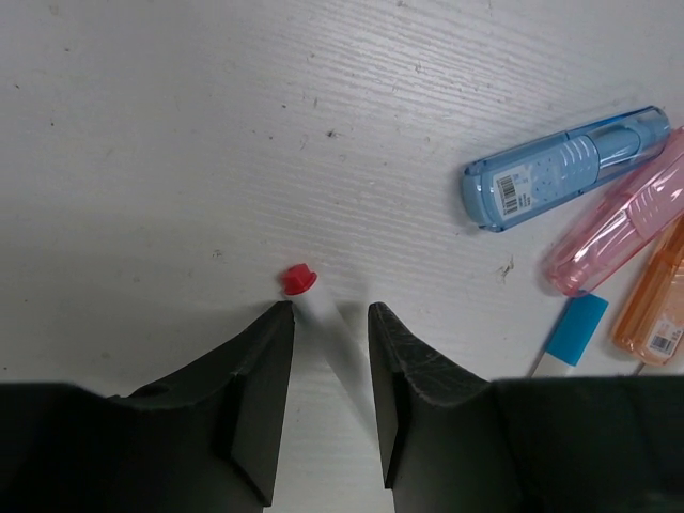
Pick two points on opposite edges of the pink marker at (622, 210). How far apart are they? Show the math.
Real size ≈ 2.5 cm
Edges: (607, 194), (649, 240)
Size in pixels = sqrt((649 - 607)^2 + (240 - 194)^2) = 62 px
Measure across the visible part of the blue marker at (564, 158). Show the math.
Real size ≈ 2.4 cm
Edges: (556, 134), (578, 195)
Size in pixels = sqrt((578 - 556)^2 + (195 - 134)^2) = 65 px
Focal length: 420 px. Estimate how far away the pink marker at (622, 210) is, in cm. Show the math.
Depth = focal length * real size / size in pixels = 420 * 2.5 / 62 = 16.9 cm
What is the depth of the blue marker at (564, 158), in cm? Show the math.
Depth = focal length * real size / size in pixels = 420 * 2.4 / 65 = 15.5 cm
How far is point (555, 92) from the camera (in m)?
0.16
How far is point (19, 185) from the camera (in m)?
0.13
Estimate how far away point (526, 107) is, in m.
0.15
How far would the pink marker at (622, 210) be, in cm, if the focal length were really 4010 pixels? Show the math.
Depth = focal length * real size / size in pixels = 4010 * 2.5 / 62 = 161.7 cm
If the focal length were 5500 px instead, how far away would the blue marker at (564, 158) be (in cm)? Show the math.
Depth = focal length * real size / size in pixels = 5500 * 2.4 / 65 = 203.1 cm
